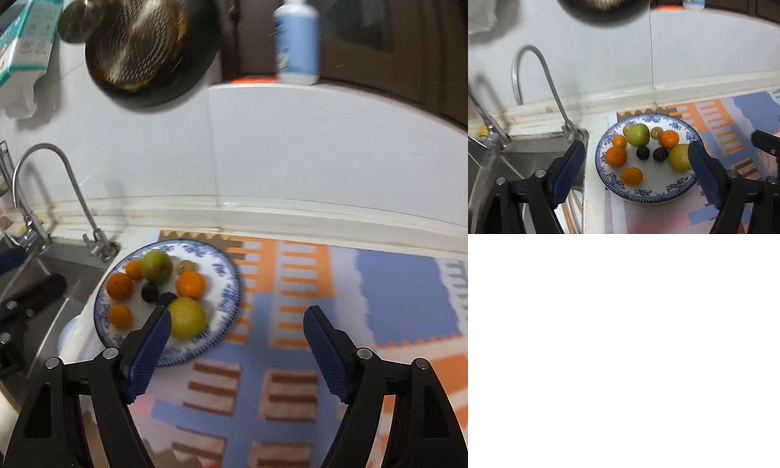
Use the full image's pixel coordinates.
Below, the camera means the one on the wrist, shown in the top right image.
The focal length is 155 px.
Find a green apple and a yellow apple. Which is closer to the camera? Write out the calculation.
Green apple: at (637, 134), depth ≈ 29.0 cm
Yellow apple: at (679, 157), depth ≈ 24.1 cm
Compare the depths: 24.1 < 29.0
Answer: yellow apple
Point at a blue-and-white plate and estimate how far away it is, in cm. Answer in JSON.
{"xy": [685, 183], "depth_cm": 22.8}
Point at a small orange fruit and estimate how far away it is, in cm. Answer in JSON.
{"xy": [632, 175], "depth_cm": 23.7}
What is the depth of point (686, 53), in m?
0.369
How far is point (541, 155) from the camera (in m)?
0.328
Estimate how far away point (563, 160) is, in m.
0.085
